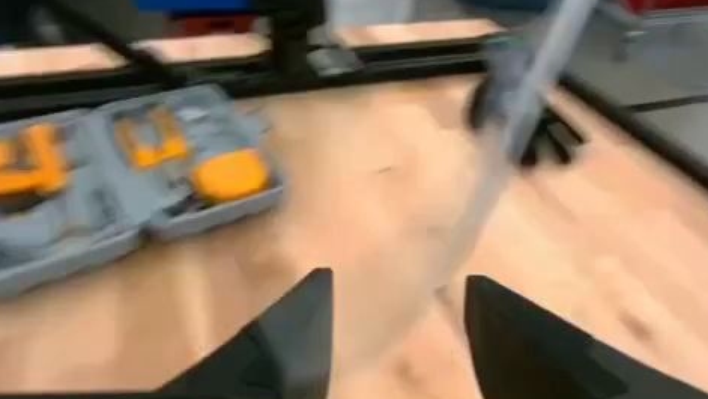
Prompt: what is distance of the grey tool case @ (101, 184) to the camera
Response: Approx. 41.0 centimetres

Prompt: please estimate depth for pixel (86, 103)
Response: Approx. 50.7 centimetres

Prompt: Looking at this photo, what's the depth of pixel (6, 57)?
Response: Approx. 58.0 centimetres

Prompt: How much is the distance from pixel (6, 57) to pixel (101, 182)?
Response: Approx. 30.5 centimetres

Prompt: Is the separation between pixel (203, 97) and the camera under 30 centimetres? True or false?
Response: False

Prompt: depth of pixel (209, 229)
Response: Approx. 40.6 centimetres

Prompt: How far away does pixel (101, 182) sit from the point where this was shot?
Response: Approx. 41.0 centimetres

